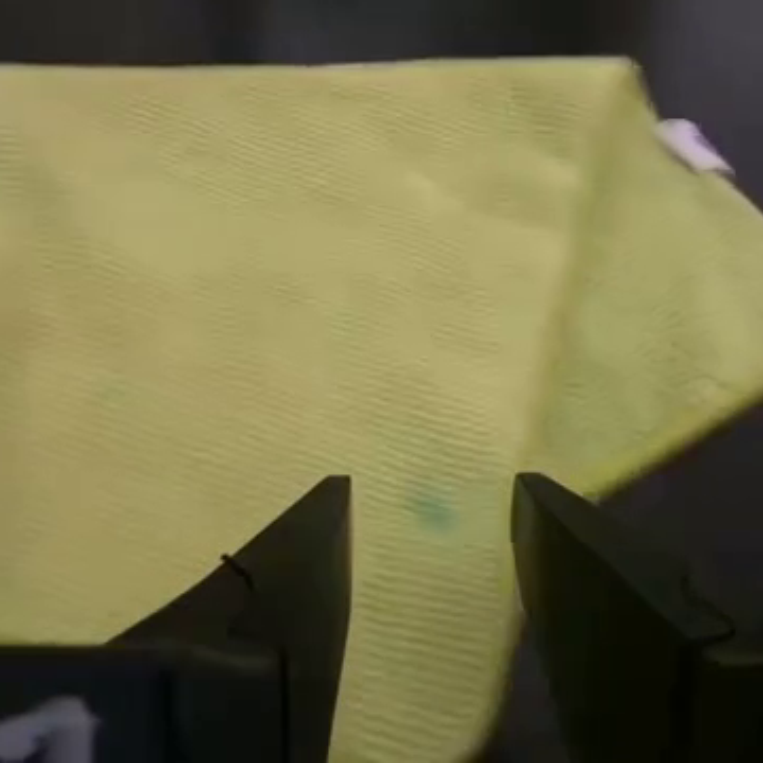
### How big is the sideways gap from the hand to the towel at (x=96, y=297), and which way in millimetres? A rough figure will do. Say it as you would aloud.
Seventy-five millimetres left

### How big is the sideways gap from the hand to the small white tag, and which way in millimetres? A rough figure will do. Say it as you would aloud.
Eighty-five millimetres right

### Moving forward 200 millimetres along where it's aimed, does the hand stay short of the small white tag? Yes or no?
No

### Tell me how far into the scene the towel sits, measured from the camera. Measure in millimetres. A rough figure will do. Say it as you would aloud.
One hundred sixty-four millimetres

